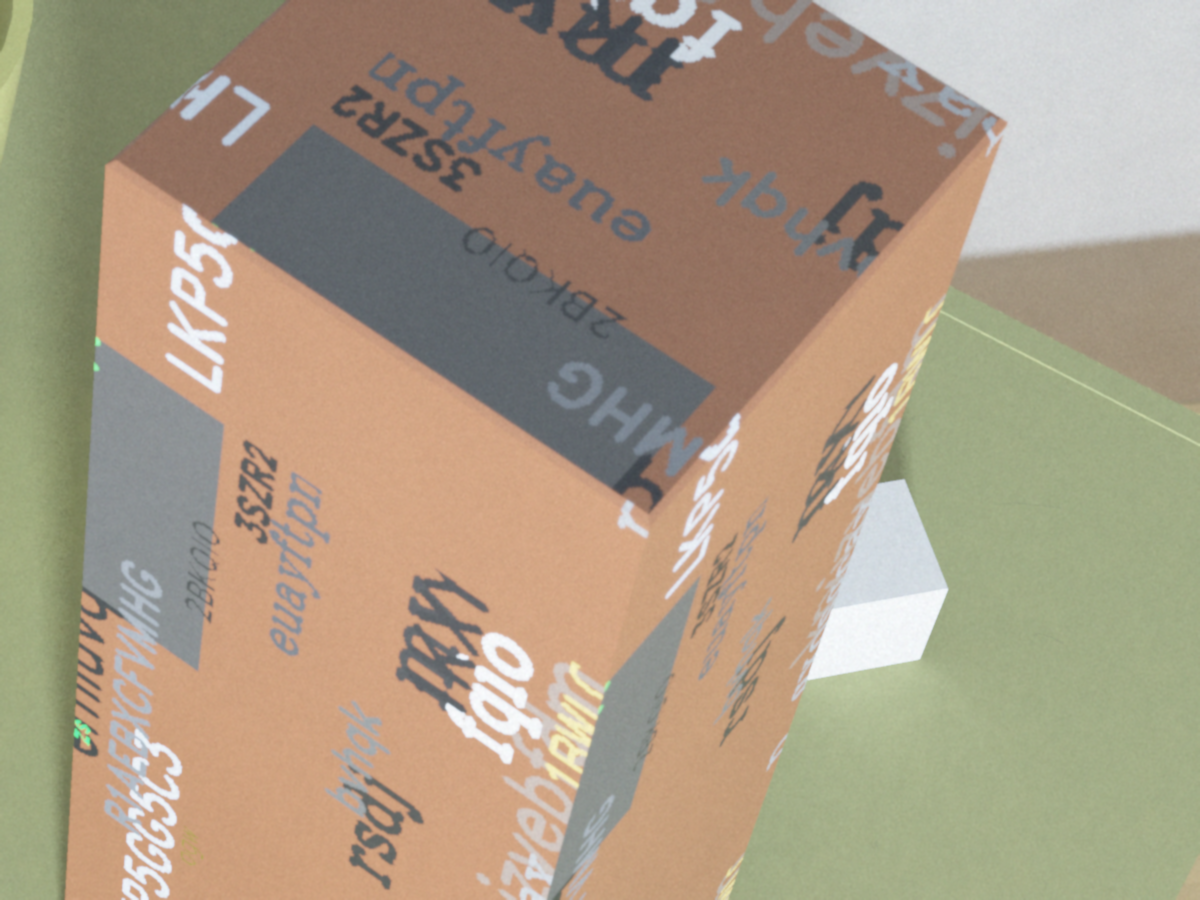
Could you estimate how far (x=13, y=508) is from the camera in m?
0.63

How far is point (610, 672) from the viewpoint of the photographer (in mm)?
423

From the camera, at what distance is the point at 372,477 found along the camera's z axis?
425 mm

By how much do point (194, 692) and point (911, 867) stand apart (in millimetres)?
166

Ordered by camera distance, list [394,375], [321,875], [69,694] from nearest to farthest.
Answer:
[394,375]
[321,875]
[69,694]

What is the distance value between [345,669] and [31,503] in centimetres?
18.1

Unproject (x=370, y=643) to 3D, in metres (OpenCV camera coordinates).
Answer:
(-0.028, 0.023, 0.451)

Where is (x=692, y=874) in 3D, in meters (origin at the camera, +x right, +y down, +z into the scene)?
(0.014, 0.063, 0.552)

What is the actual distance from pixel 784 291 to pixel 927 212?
2.2 cm

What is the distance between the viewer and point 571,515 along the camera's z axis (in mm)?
406

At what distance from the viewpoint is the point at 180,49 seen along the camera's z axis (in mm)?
688

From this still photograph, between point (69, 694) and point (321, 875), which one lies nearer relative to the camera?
point (321, 875)

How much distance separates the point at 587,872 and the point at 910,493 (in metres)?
0.19

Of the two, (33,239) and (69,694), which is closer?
(69,694)

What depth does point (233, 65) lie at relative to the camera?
425mm

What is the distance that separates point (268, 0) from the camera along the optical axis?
2.290ft

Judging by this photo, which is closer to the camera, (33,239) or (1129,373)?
(33,239)

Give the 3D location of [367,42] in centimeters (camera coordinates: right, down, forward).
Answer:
(-2.7, -4.7, 43.0)

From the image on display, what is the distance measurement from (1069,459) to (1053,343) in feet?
0.08

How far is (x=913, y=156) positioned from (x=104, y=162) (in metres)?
0.27

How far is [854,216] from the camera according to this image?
426mm

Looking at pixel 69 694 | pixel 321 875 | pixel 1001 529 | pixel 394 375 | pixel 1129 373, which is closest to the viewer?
pixel 394 375

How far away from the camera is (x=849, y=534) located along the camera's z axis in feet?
1.65
